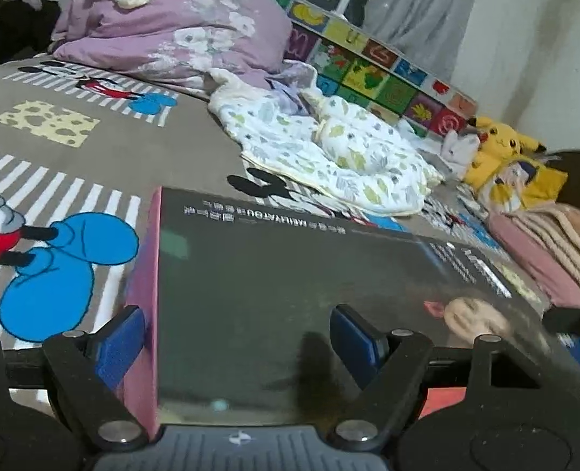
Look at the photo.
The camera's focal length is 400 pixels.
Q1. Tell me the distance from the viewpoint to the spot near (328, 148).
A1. ~0.89 m

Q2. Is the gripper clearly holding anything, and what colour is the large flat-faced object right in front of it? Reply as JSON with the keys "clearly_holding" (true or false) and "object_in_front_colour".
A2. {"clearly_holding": false, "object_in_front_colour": "black"}

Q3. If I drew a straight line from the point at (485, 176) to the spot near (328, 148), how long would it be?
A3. ~1.13 m

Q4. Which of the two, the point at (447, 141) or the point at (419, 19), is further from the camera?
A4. The point at (447, 141)

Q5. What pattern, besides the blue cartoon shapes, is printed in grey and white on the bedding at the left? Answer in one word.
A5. Stripes

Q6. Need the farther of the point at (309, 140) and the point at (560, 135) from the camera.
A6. The point at (560, 135)

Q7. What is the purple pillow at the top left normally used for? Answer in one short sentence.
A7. It is normally used to rest your head on while sleeping or lying down.

